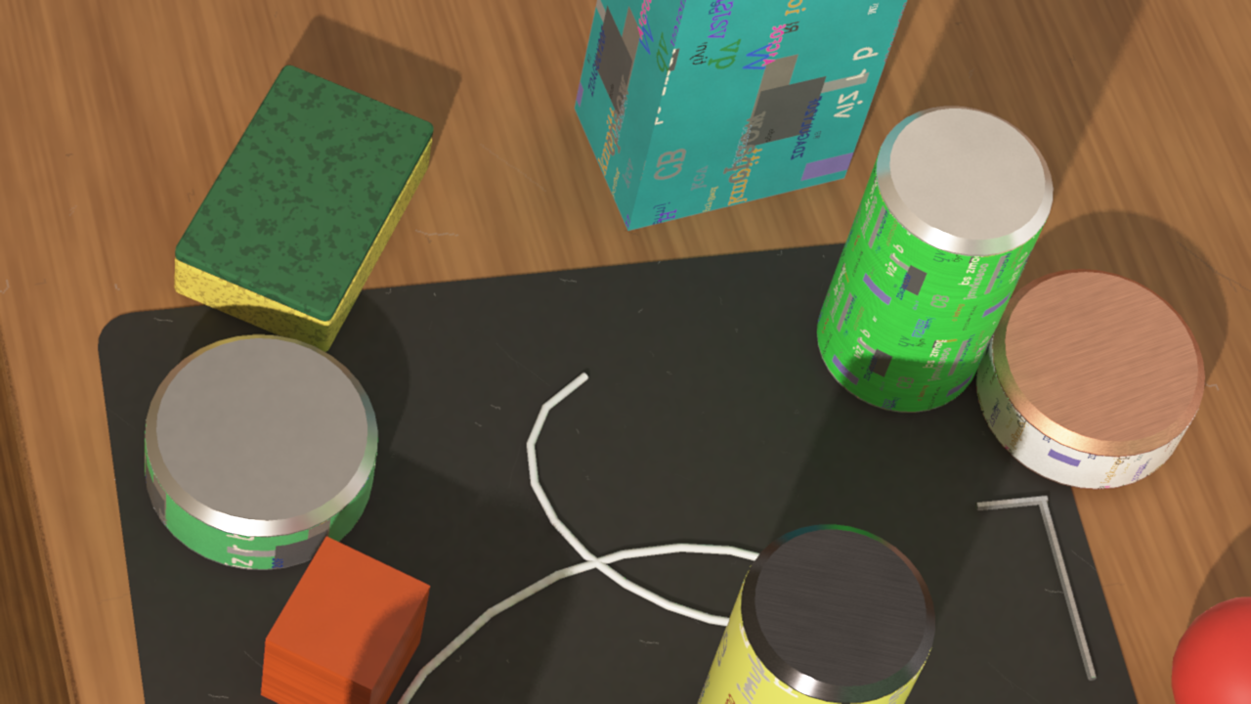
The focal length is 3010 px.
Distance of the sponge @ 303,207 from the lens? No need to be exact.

46in

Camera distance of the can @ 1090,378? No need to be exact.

46in

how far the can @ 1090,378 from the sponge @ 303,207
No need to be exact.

12in

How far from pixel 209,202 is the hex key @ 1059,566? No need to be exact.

14in

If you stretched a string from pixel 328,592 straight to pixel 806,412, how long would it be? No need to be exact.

9in

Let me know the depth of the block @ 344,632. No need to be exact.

42in

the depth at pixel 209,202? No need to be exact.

46in

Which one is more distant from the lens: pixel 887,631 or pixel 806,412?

pixel 806,412

